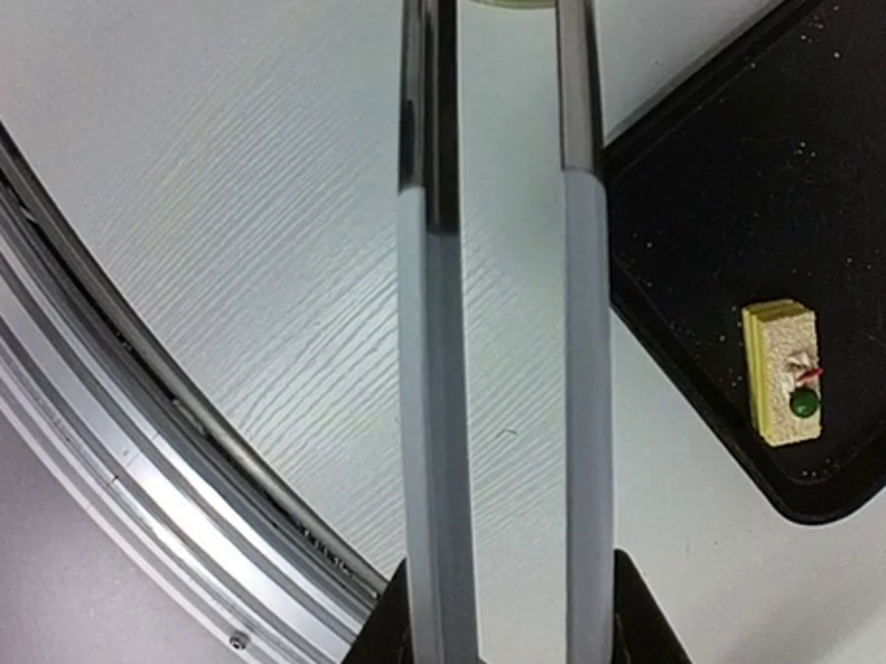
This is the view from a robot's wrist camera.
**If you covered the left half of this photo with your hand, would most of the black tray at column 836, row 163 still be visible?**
Yes

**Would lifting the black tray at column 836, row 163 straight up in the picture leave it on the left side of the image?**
No

